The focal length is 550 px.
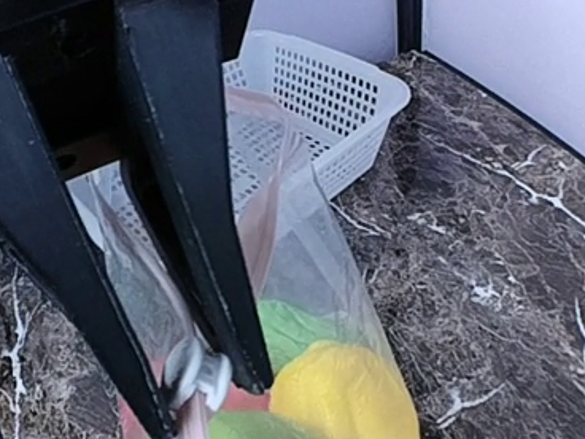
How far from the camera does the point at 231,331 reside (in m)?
0.096

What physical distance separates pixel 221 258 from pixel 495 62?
28.54 inches

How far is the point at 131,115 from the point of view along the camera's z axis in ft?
0.318

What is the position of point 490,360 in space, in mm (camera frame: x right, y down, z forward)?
(175, 120, 444)

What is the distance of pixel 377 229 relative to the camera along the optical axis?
56.2cm

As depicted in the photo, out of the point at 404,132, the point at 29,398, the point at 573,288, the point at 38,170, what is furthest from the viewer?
the point at 404,132

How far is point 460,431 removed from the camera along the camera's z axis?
0.402 metres

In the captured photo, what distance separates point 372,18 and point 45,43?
0.790 meters

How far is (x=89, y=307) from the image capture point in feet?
0.278

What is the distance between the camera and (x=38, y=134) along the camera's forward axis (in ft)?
0.271

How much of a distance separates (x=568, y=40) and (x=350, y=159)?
1.074ft

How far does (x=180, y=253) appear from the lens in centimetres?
10.1

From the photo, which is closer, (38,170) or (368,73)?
(38,170)

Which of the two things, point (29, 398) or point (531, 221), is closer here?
point (29, 398)

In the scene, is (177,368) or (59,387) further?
(59,387)

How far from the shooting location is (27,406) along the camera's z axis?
438 mm

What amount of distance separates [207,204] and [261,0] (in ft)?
2.201

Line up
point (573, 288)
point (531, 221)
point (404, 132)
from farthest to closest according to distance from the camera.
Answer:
point (404, 132) > point (531, 221) > point (573, 288)

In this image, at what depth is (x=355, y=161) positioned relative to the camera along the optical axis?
551 mm

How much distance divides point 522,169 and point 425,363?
28.7 cm

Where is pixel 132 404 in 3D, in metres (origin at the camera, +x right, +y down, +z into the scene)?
(-0.027, 0.033, 0.088)

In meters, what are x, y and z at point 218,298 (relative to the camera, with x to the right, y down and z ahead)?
(-0.013, 0.014, 0.094)

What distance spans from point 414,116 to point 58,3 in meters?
0.645
